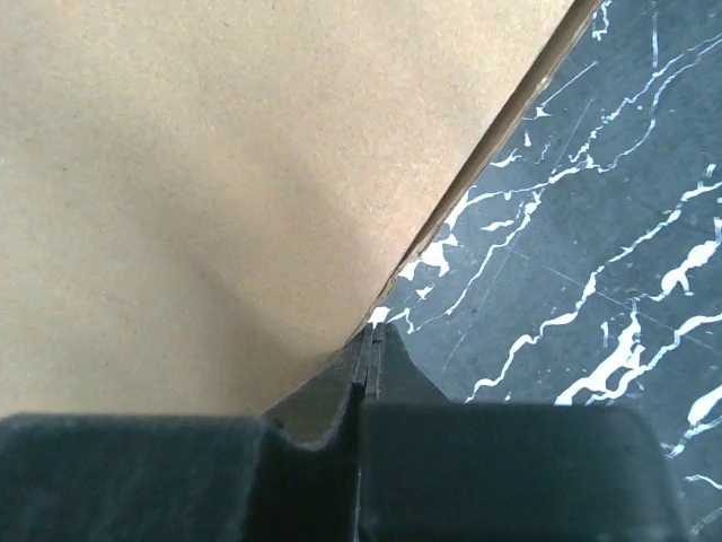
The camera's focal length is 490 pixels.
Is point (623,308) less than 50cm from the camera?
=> Yes.
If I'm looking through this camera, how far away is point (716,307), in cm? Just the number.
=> 20.3
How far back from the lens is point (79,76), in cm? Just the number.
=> 12.5
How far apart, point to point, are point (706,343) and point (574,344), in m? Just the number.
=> 0.067
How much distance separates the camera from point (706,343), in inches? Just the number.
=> 8.2
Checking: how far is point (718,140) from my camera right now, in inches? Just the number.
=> 7.2
